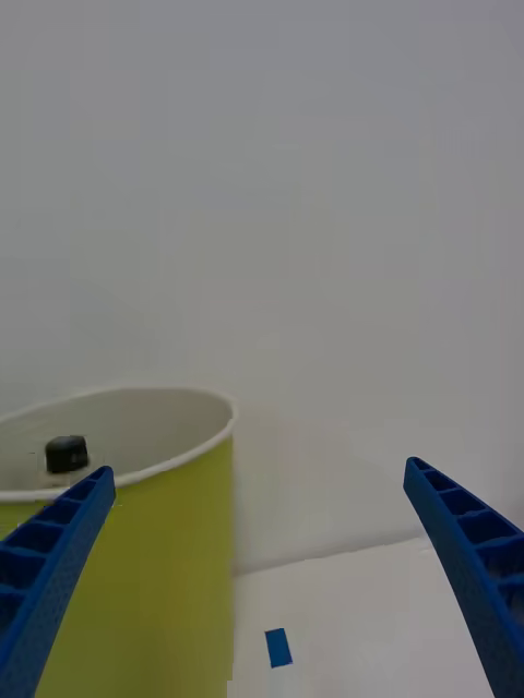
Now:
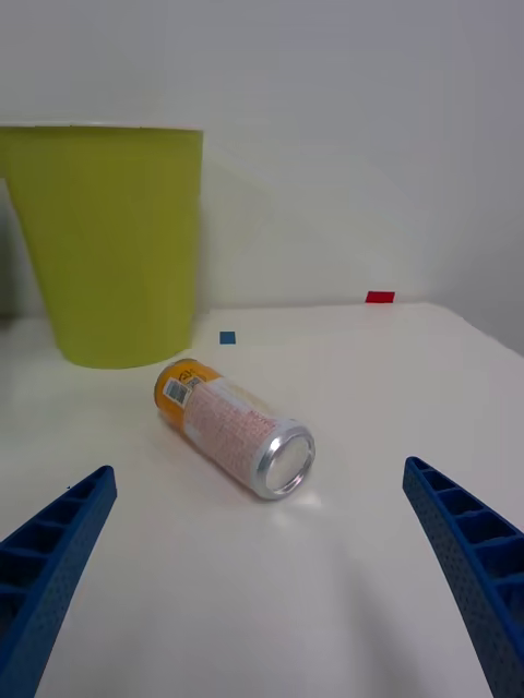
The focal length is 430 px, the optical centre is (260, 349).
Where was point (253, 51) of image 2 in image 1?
[280, 291]
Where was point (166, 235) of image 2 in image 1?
[197, 576]
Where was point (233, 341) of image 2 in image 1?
[287, 657]
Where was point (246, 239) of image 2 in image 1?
[283, 487]
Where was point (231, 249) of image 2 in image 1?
[266, 500]
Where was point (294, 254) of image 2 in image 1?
[342, 494]
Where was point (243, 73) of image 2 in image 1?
[270, 314]
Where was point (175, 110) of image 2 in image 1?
[190, 363]
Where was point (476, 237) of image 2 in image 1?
out of view
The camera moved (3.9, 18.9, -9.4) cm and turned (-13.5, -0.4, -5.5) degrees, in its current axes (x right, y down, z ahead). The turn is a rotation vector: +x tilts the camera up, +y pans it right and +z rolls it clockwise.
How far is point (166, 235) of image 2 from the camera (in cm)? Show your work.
Same point in image 1: (197, 576)
Lens distortion: small
Without the rotation = (197, 576) rotated by (13.5, 0.4, 5.5) degrees = (190, 453)
Disparity in y = 453 - 235 = 218 px
Pixels from centre = 453 - 349 = 104 px
Depth = (focal length · move down - pixels from centre · move ahead) / disparity = (430 · 18.9 - 104 · (-9.4)) / 218 = (8127 - (-977.6)) / 218 = 9104.6 / 218 = 41.8 cm
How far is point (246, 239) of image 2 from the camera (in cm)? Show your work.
Same point in image 1: (283, 487)
Lens distortion: small
Without the rotation = (283, 487) rotated by (13.5, 0.4, 5.5) degrees = (277, 383)
Disparity in y = 383 - 239 = 144 px
Pixels from centre = 383 - 349 = 34 px
Depth = (focal length · move down - pixels from centre · move ahead) / disparity = (430 · 18.9 - 34 · (-9.4)) / 144 = (8127 - (-319.6)) / 144 = 8446.6 / 144 = 58.7 cm
